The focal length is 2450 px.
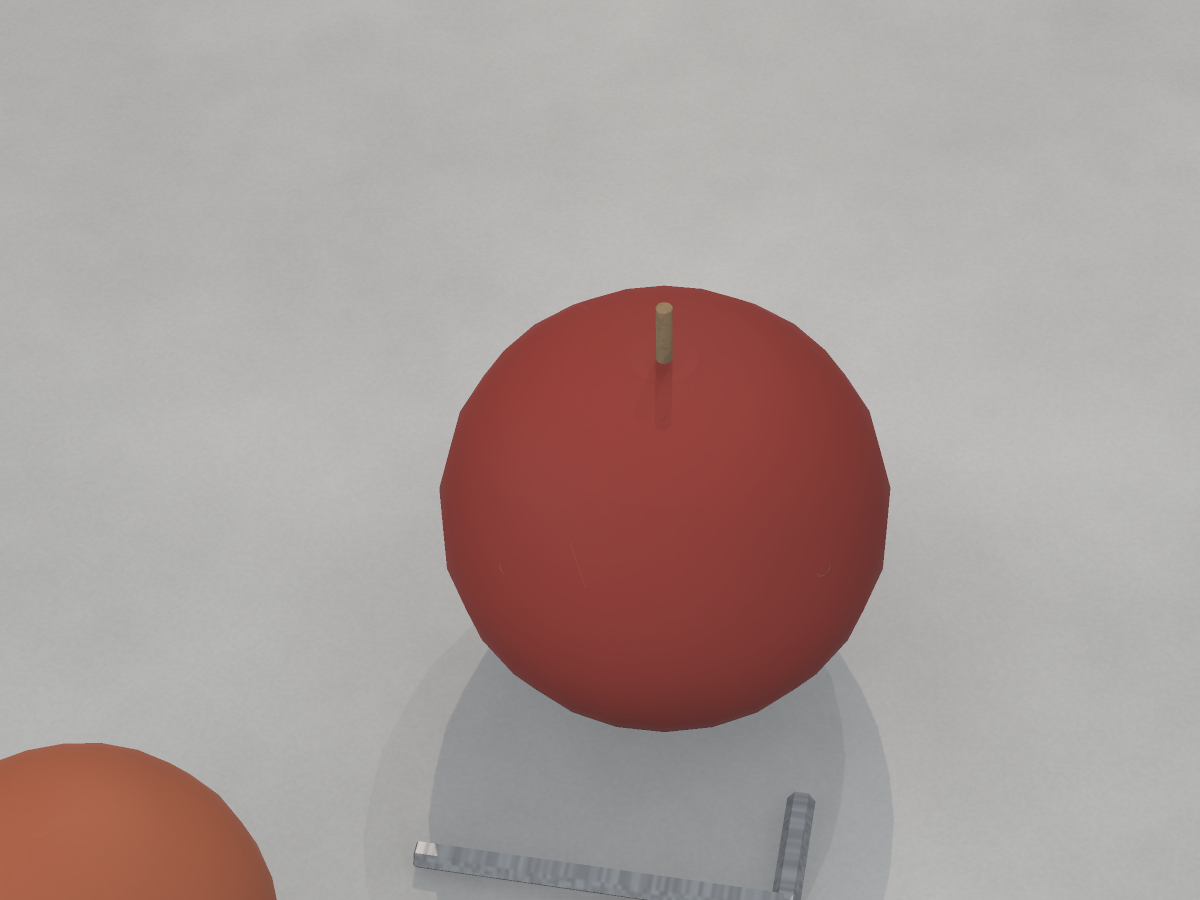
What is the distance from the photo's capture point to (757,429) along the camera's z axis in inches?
14.22

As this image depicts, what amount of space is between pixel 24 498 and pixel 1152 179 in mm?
230

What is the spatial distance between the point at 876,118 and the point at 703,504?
17.8cm

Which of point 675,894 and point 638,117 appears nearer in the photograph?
point 675,894

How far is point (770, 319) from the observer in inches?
14.99

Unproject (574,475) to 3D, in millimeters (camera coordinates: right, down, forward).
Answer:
(-4, 4, 359)

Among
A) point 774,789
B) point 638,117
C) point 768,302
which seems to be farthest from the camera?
point 638,117

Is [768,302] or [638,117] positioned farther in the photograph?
[638,117]

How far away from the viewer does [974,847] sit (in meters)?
0.384

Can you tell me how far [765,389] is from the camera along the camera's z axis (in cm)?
36.5

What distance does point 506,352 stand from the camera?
385 mm

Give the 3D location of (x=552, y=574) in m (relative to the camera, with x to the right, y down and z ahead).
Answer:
(-0.007, 0.018, 0.361)

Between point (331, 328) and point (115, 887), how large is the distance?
17.2cm

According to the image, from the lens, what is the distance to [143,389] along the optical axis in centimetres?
45.9

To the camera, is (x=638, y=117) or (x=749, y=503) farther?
(x=638, y=117)

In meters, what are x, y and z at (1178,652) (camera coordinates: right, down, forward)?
(0.097, 0.034, 0.410)

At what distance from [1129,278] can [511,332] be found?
0.120 m

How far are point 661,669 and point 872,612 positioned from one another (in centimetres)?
6.6

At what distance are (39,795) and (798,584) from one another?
4.46 inches

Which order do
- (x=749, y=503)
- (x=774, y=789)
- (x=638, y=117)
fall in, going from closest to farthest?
1. (x=749, y=503)
2. (x=774, y=789)
3. (x=638, y=117)

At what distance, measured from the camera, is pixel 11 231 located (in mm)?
491

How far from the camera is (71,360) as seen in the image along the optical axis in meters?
0.464

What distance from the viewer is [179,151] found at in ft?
1.664
